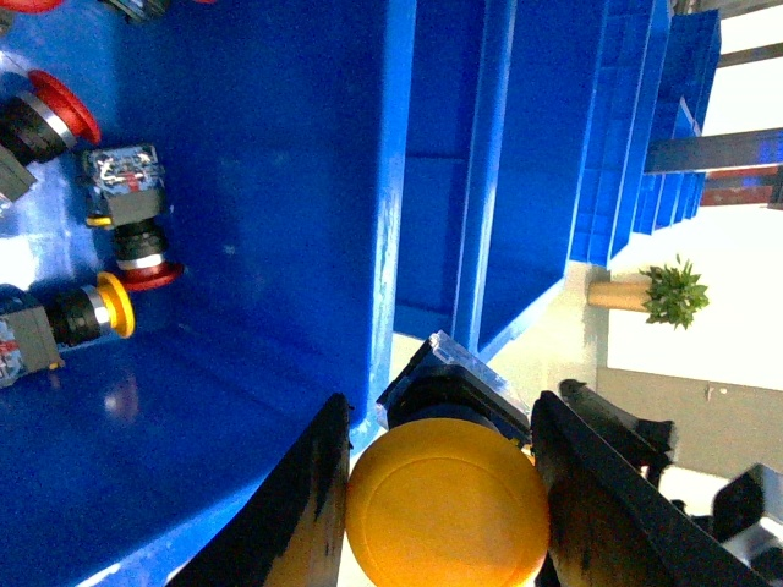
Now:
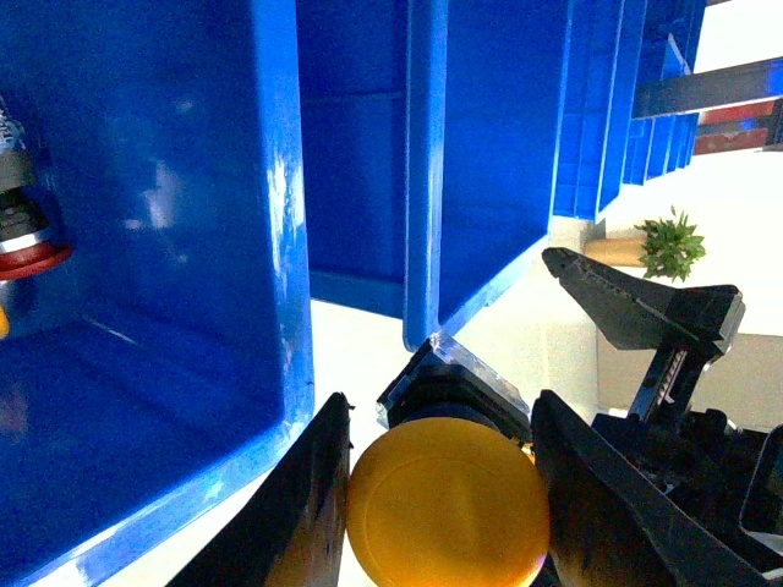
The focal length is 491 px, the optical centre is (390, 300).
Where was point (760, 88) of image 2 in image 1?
[761, 155]
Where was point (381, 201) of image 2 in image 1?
[438, 244]
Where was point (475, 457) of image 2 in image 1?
moved
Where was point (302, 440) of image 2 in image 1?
on the gripper
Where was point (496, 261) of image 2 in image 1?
[520, 299]
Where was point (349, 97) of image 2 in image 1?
[419, 158]
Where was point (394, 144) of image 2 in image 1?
[454, 200]
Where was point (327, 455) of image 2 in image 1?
on the gripper
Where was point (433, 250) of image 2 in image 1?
[480, 288]
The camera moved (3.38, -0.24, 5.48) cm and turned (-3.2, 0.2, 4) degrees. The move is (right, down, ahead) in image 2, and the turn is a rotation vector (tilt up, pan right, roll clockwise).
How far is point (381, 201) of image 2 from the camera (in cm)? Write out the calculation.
Same point in image 1: (438, 244)
Lens distortion: small
Corrected for the turn = (438, 244) rotated by (3.2, -0.2, -4) degrees = (432, 213)
Shift in x = 432 - 381 = 51 px
Pixels from centre = 432 - 390 = 42 px
Depth = (focal length · move right - pixels from centre · move ahead) / shift = (491 · 3.38 - 42 · 5.48) / 51 = (1659.58 - 230.16) / 51 = 1429.42 / 51 = 28.0 cm
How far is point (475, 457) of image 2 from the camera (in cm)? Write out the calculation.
Same point in image 1: it moved, so can't triangulate
Depth ≈ 8.4 cm
